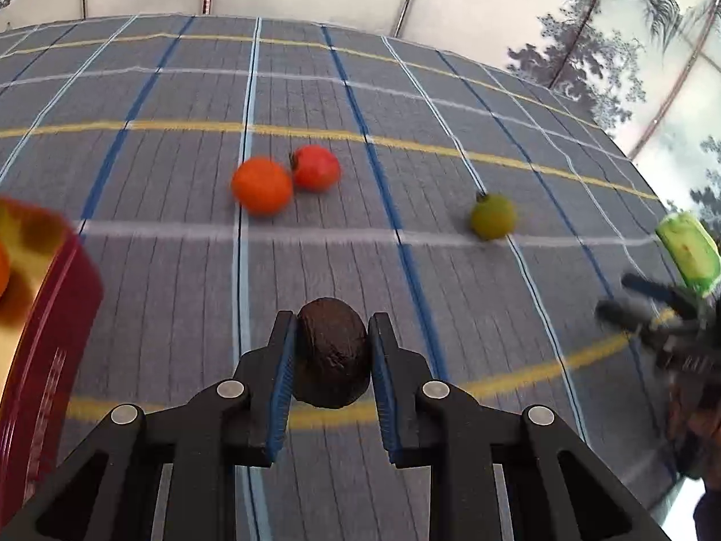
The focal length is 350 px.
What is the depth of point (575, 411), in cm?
16.8
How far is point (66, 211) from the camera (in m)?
0.182
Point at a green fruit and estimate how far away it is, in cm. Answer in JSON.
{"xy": [493, 216], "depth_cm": 23.5}
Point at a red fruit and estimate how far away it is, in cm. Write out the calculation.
Position in the image: (316, 169)
Endpoints: (291, 168), (341, 168)
Size in the image = 341 - 291 = 50 px
Actual size ~ 3.4 cm
Distance = focal length * actual size / size in the image = 350 * 3.4 / 50 = 23.8 cm
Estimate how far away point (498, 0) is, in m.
0.697
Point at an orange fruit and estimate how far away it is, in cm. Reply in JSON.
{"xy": [262, 186], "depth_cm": 19.9}
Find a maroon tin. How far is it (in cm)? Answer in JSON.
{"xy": [43, 358], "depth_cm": 9.9}
